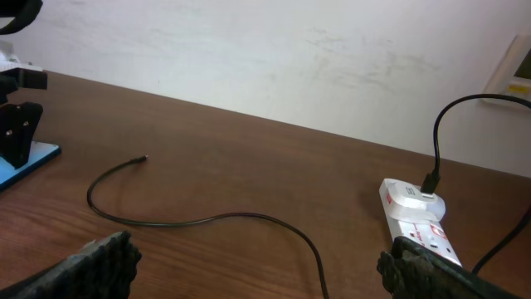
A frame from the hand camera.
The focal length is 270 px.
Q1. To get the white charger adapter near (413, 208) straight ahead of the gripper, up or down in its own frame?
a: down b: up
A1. a: down

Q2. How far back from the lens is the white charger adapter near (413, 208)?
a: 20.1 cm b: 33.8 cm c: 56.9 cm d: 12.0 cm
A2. b: 33.8 cm

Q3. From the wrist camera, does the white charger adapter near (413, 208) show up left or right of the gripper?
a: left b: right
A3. b: right

